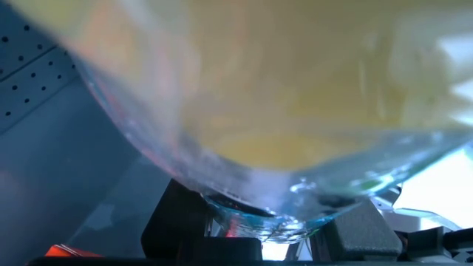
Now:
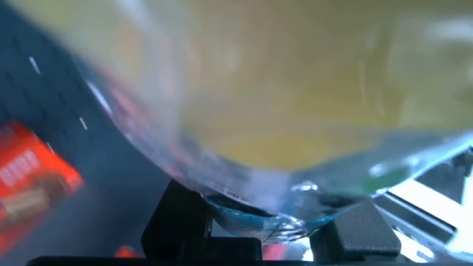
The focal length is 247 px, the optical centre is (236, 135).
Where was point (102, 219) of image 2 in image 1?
[31, 214]
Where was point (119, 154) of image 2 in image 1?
[50, 137]
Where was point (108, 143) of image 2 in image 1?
[34, 125]
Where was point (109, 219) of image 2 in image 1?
[42, 214]
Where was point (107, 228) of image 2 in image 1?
[39, 224]
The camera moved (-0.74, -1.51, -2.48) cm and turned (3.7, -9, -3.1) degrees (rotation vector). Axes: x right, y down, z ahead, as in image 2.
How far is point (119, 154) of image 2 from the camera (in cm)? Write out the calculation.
Match in image 1: (50, 137)
Lens distortion: small
Corrected for the turn = (50, 137) rotated by (-3.7, 9, 3.1) degrees = (104, 144)
Parallax in x = 104 - 119 = -15 px
Pixels from centre = 104 - 236 = -132 px
Depth = (focal length * move right - pixels from centre * move ahead) / parallax = (247 * (-0.74) - (-132) * (-2.48)) / (-15) = (-182.78 - 327.36) / (-15) = -510.14 / (-15) = 34.0 cm
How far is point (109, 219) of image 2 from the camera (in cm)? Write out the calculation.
Match in image 1: (42, 214)
Lens distortion: small
Corrected for the turn = (42, 214) rotated by (-3.7, 9, 3.1) degrees = (91, 214)
Parallax in x = 91 - 109 = -18 px
Pixels from centre = 91 - 236 = -145 px
Depth = (focal length * move right - pixels from centre * move ahead) / parallax = (247 * (-0.74) - (-145) * (-2.48)) / (-18) = (-182.78 - 359.6) / (-18) = -542.38 / (-18) = 30.1 cm
